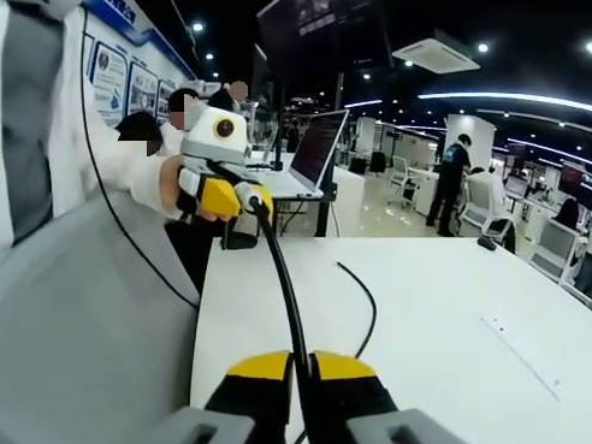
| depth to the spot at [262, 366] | 9 centimeters |
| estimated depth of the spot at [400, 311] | 45 centimeters |
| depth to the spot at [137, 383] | 22 centimeters |
